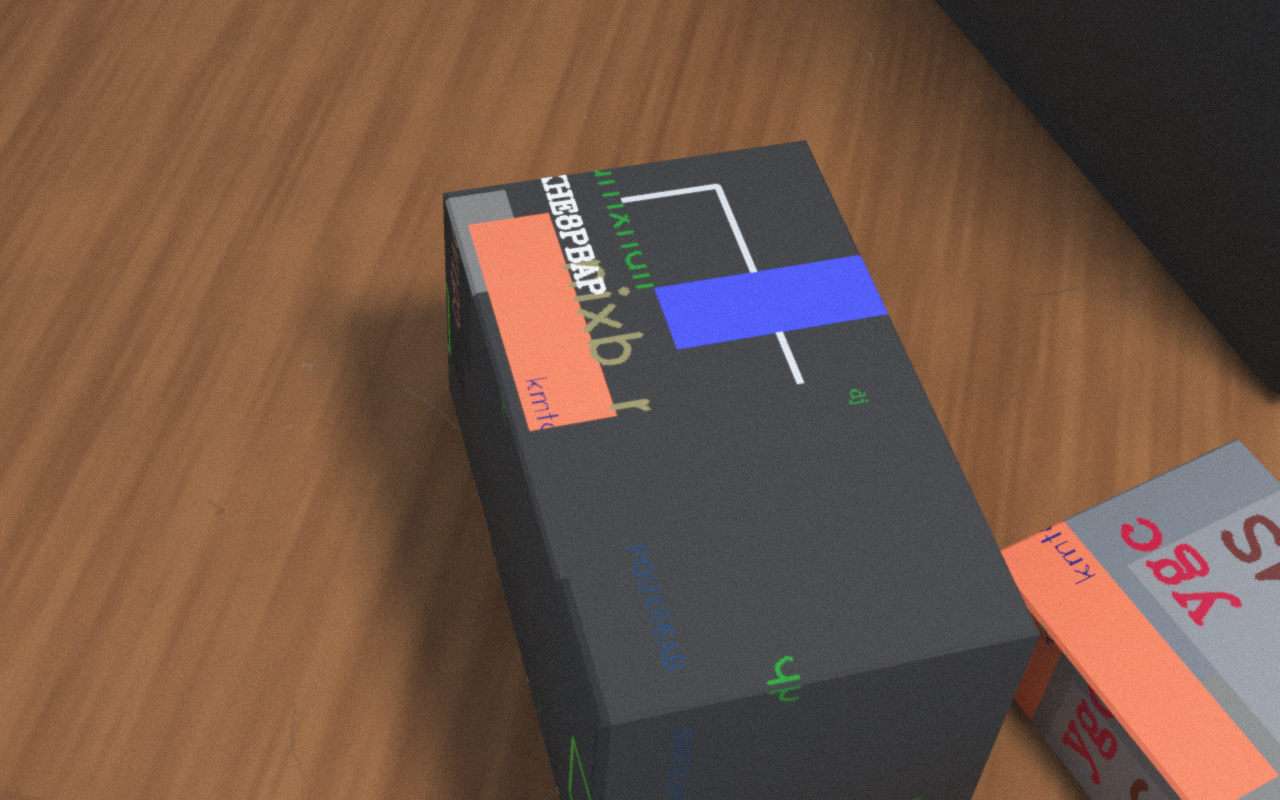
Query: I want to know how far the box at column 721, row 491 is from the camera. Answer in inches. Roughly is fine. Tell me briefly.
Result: Approximately 13 inches.
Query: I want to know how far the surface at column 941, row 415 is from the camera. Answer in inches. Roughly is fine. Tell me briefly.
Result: Approximately 17 inches.
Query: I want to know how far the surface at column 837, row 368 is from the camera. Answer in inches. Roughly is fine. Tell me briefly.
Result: Approximately 14 inches.
